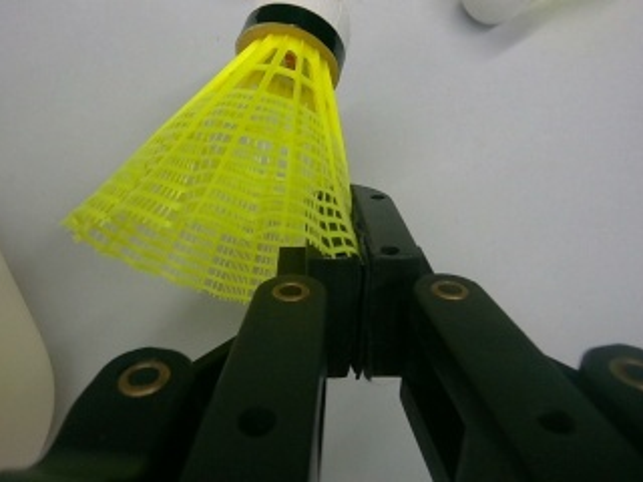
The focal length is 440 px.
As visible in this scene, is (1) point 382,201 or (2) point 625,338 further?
(2) point 625,338

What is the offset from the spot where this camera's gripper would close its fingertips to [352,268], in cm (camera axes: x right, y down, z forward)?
(0.4, 1.0, -1.7)

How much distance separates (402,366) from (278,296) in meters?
0.030

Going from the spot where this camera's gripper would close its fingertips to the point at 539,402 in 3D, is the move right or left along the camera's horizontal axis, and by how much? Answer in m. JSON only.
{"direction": "right", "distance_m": 0.025}

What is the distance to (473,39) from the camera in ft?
0.579

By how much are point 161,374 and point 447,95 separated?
0.149 m

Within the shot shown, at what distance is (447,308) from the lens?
0.247 feet

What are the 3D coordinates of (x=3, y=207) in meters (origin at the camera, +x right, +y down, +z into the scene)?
(-0.103, -0.011, 0.138)

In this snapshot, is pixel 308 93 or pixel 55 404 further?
pixel 55 404

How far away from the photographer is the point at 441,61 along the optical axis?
0.172m

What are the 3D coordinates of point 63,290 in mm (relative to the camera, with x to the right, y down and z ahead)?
(-81, 15, 135)

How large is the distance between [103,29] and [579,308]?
0.655 ft

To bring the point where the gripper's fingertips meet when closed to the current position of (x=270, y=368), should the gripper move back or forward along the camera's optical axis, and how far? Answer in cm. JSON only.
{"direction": "back", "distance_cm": 4.7}

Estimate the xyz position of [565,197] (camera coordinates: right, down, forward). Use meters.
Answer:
(0.092, -0.016, 0.165)

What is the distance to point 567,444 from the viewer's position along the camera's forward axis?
49 millimetres

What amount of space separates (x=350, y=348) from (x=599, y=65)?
17.1 cm

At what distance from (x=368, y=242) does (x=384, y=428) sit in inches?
2.97

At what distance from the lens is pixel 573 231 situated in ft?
0.532

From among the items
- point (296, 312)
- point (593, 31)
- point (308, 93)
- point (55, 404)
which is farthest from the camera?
point (593, 31)

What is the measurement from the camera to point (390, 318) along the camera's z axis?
3.42 inches

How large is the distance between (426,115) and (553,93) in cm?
5.5

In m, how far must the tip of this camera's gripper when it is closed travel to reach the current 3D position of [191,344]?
0.064

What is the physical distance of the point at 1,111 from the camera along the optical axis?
0.145 m

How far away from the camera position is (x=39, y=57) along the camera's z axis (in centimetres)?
15.1

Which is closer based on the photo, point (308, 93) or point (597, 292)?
point (308, 93)

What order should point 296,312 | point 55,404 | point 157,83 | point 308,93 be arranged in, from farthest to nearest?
1. point 157,83
2. point 55,404
3. point 308,93
4. point 296,312

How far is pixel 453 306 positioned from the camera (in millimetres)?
76
